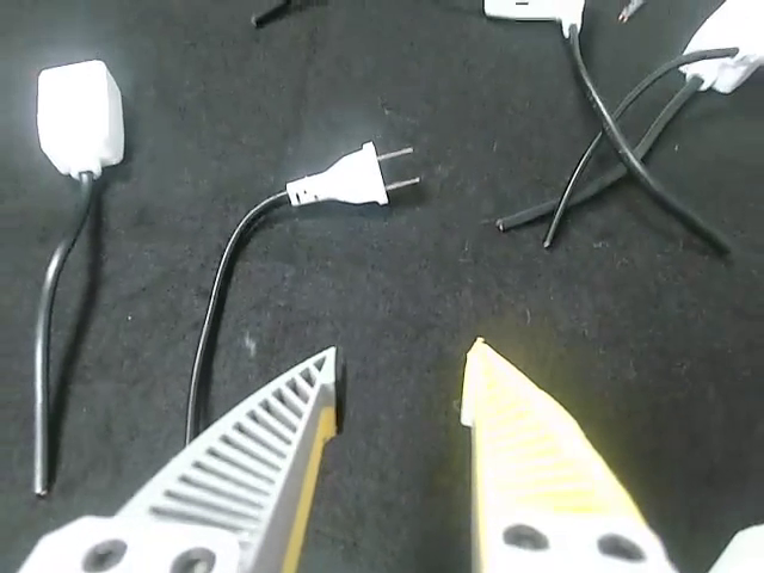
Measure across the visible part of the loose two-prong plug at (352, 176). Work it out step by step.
True size ≈ 2.0 cm
Edges: (352, 152), (352, 203)
Apparent size = 203 - 152 = 51 px
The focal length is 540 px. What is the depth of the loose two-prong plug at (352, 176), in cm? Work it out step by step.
Depth = focal length × true size / apparent size = 540 × 2.0 / 51 = 21.2 cm
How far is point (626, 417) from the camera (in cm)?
17.6
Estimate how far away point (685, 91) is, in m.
0.245
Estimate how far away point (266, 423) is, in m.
0.104
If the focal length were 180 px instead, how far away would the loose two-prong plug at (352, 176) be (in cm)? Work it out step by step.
Depth = focal length × true size / apparent size = 180 × 2.0 / 51 = 7.1 cm
